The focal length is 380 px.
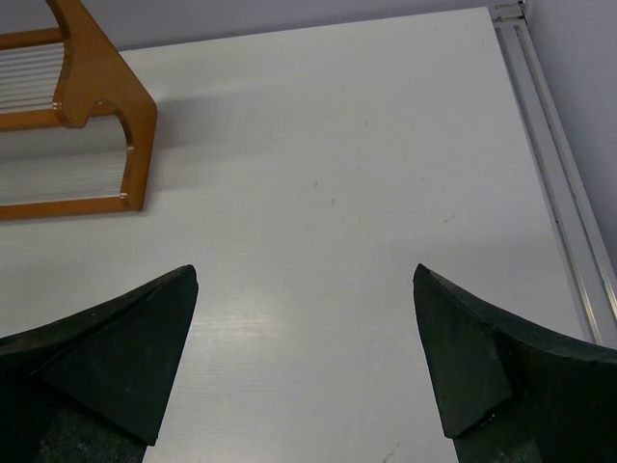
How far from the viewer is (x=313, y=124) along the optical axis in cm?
55.6

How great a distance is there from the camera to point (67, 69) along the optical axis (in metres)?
0.411

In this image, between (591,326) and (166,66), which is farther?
(166,66)

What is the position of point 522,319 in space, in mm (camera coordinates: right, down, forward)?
(50, 22, 91)

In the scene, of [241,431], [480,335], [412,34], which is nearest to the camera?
[480,335]

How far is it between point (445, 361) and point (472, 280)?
0.370 metres

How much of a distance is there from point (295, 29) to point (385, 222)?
0.378 metres

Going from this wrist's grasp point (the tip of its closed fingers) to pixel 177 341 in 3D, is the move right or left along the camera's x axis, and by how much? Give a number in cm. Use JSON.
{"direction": "left", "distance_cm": 4.3}

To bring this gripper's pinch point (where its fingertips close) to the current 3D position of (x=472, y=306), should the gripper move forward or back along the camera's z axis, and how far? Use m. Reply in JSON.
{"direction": "back", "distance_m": 0.048}

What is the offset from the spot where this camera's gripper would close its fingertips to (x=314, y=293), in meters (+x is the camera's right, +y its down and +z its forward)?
(0.004, 0.060, 0.315)

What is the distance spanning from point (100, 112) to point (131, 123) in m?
0.119

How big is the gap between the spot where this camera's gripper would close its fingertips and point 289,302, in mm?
323

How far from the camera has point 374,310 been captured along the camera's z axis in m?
0.449

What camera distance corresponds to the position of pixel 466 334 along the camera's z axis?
95 millimetres

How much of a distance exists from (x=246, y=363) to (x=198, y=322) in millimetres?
80

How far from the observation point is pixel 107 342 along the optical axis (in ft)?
0.291

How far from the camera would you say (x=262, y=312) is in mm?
463

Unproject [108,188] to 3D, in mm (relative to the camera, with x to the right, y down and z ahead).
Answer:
(-303, -59, 549)

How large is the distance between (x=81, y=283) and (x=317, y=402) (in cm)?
35.0

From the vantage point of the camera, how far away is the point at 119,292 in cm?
49.4

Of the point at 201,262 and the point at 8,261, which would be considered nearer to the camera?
the point at 201,262

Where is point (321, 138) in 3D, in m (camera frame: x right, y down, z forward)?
(0.008, -0.131, 0.546)

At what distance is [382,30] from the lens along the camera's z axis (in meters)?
0.609

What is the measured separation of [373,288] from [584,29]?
43.9 cm

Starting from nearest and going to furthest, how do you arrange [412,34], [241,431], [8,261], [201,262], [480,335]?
1. [480,335]
2. [241,431]
3. [201,262]
4. [8,261]
5. [412,34]

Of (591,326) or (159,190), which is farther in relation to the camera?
(159,190)

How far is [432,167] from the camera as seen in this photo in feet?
1.672
